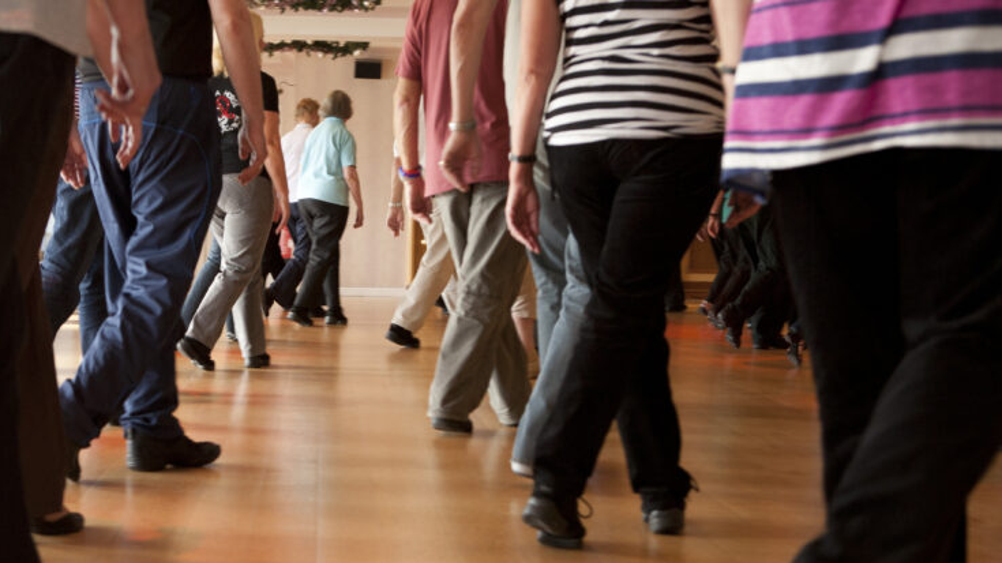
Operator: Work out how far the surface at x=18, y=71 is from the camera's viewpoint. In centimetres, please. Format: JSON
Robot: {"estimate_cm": 342.3}
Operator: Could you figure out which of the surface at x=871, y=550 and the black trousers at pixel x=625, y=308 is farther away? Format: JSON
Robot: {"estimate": "black trousers at pixel x=625, y=308"}
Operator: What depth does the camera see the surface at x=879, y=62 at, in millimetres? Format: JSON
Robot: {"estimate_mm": 3420}
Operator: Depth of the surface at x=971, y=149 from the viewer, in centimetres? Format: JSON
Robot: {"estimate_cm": 337.6}
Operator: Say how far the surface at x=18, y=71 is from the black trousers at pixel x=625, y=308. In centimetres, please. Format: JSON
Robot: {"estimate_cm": 167.1}
